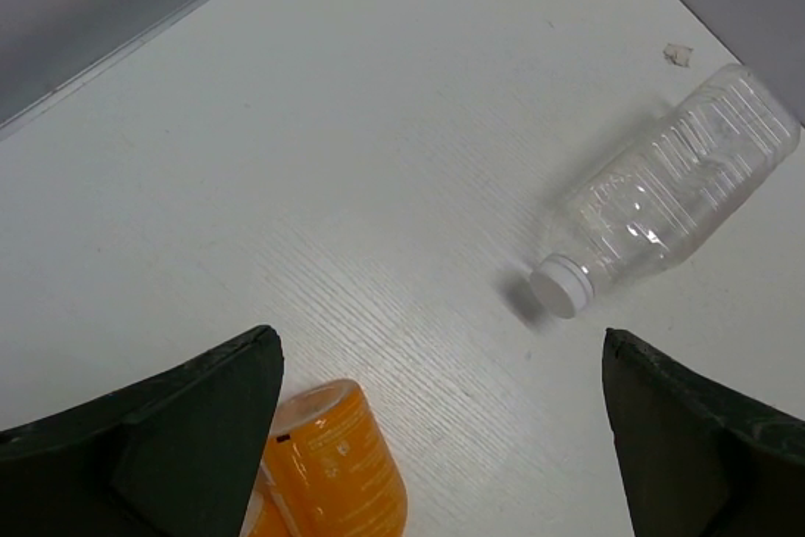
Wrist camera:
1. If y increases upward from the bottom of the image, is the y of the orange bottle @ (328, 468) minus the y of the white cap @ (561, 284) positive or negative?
Negative.
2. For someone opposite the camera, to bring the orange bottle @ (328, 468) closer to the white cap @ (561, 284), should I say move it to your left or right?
Left.
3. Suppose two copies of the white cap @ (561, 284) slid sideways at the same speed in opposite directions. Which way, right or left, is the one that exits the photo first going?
Right.
